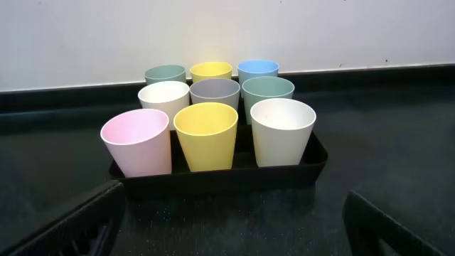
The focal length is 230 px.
Which side edge of the image, right or left, would the black tray at (317, 165) reach first if pushed sideways along the shortest route out? Right.
After a quarter turn to the left, which edge would the black tray at (317, 165) be closer to, the top or bottom? Top.
